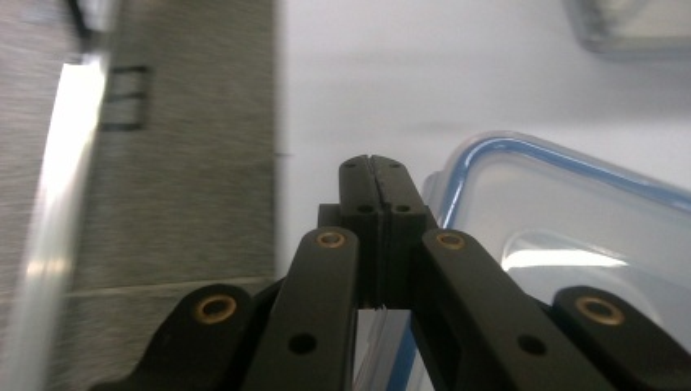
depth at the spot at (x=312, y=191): 16.3 cm
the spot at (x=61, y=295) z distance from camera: 73.5 cm
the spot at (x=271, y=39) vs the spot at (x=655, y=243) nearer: the spot at (x=655, y=243)
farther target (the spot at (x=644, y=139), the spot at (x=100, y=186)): the spot at (x=100, y=186)
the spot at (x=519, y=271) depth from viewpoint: 15.9 cm
